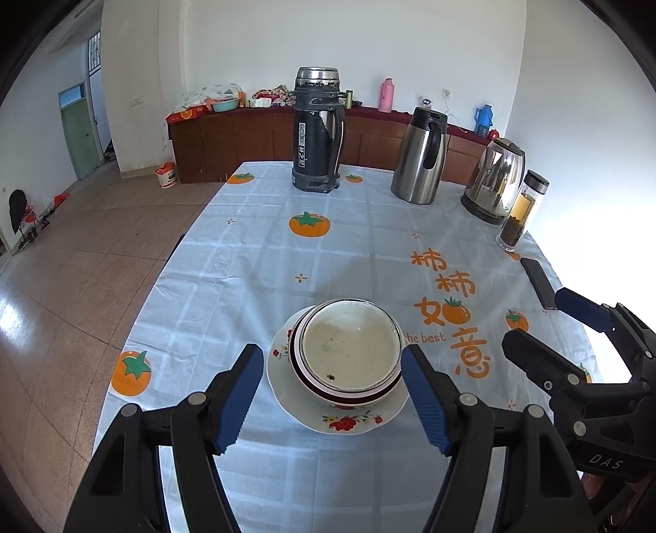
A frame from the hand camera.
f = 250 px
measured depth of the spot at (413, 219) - 2ft
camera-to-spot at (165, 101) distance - 6ft
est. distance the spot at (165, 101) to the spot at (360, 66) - 7ft
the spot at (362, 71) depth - 6ft
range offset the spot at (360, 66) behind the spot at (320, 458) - 5ft
